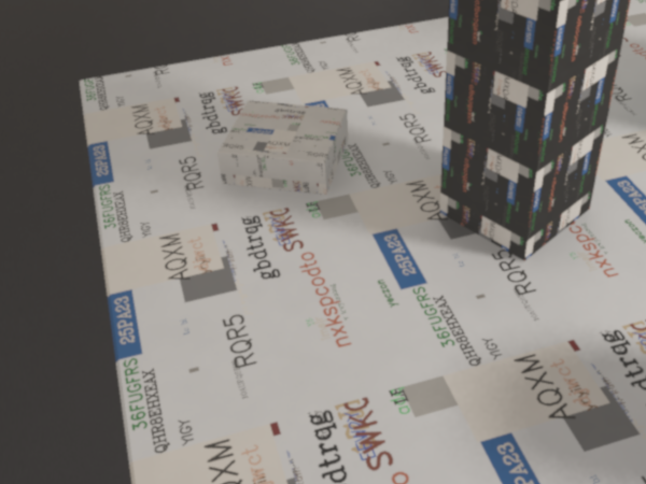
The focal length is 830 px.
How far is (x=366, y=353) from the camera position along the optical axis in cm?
48.6

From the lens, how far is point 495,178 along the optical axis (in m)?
0.519

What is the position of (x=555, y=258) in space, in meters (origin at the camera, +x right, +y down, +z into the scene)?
(0.152, 0.011, 0.538)

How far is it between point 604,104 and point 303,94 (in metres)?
0.281

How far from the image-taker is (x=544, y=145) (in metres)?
0.480

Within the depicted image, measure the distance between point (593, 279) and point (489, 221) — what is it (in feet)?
0.251

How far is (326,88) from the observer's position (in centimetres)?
71.7

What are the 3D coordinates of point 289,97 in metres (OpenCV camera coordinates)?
(-0.029, -0.123, 0.709)

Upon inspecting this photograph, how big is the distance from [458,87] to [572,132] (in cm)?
7.5

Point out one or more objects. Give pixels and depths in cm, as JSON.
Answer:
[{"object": "box", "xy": [284, 146], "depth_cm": 60.1}]

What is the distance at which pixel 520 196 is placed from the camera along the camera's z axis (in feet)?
1.672

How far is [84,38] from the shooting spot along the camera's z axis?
2366mm

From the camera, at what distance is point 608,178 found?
600 millimetres

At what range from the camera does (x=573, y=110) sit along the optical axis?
48.5cm
